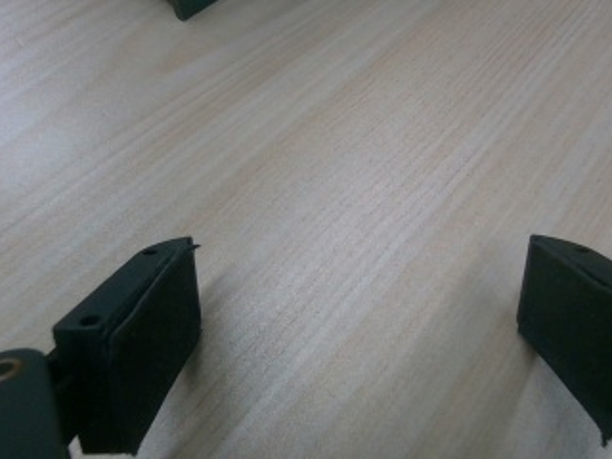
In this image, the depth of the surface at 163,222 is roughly 0.121 meters.
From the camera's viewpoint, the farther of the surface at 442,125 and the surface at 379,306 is the surface at 442,125.
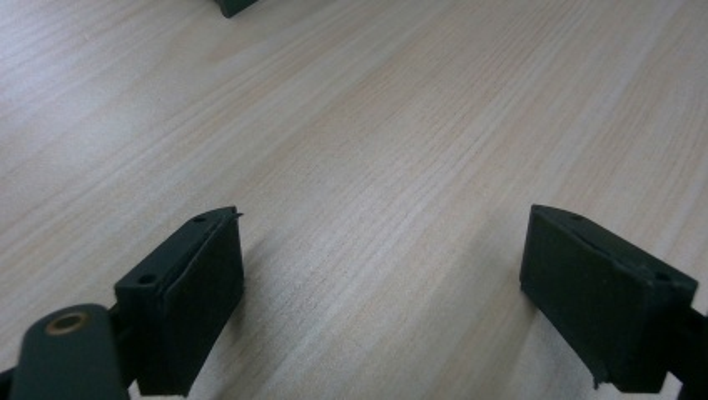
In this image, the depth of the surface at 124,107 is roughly 0.136 meters.
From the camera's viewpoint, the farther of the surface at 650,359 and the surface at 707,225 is the surface at 707,225.
